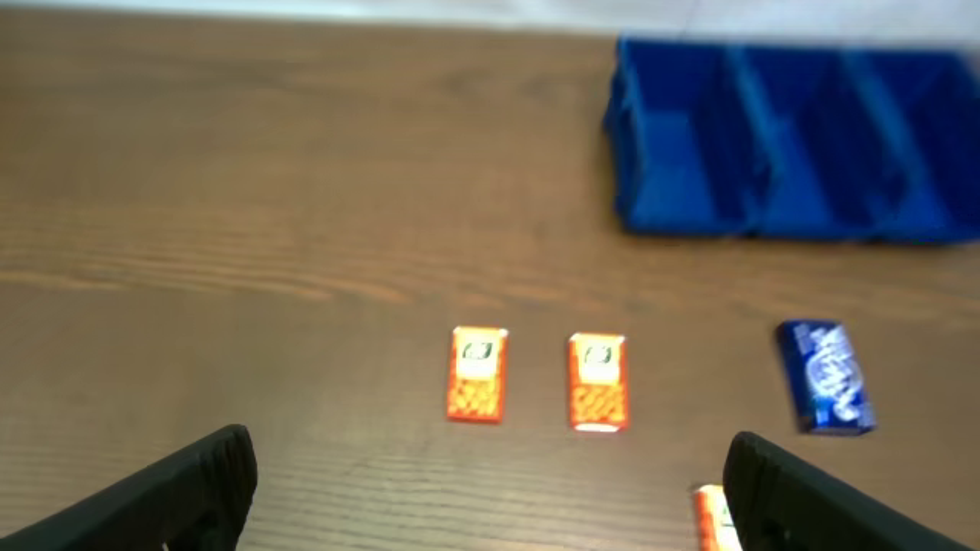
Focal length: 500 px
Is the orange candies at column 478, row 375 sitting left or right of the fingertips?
Pretty sure it's left.
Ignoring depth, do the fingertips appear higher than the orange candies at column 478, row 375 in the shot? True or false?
False.
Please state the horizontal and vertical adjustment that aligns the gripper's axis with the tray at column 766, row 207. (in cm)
Aligning the claw with the tray at column 766, row 207 in the gripper's own frame takes 19.6 cm to the right and 4.5 cm down.
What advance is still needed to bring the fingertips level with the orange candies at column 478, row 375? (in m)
It's 0.201 m.
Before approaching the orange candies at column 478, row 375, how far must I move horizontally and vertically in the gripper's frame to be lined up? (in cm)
Go 1.4 cm to the left and 13.7 cm down.
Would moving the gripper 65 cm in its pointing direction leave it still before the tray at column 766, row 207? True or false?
False.
